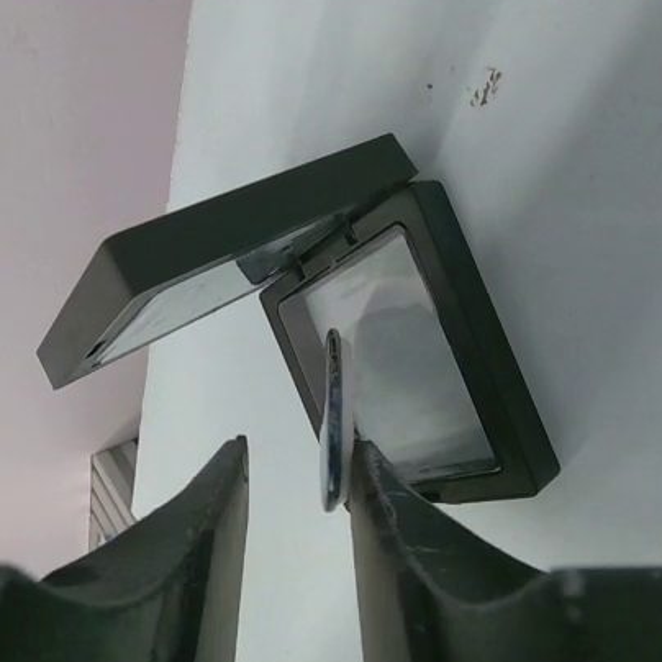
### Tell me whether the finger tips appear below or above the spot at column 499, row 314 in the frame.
below

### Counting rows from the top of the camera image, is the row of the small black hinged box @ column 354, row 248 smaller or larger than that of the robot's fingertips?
smaller

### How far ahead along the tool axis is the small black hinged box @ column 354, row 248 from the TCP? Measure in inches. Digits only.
1.4

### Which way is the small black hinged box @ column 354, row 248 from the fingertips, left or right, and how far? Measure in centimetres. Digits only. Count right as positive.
1.3

